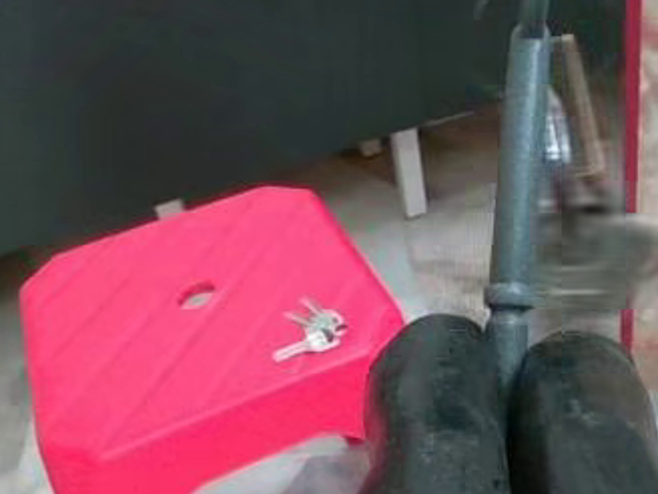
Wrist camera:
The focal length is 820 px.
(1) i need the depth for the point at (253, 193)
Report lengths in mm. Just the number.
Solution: 802
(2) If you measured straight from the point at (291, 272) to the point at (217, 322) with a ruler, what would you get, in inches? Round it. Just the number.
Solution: 3
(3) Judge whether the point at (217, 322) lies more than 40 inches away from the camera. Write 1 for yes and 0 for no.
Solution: 0
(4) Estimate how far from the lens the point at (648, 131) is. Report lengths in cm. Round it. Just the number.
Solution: 62
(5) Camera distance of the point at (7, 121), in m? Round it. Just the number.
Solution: 1.14
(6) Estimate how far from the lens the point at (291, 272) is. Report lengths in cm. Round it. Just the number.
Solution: 68
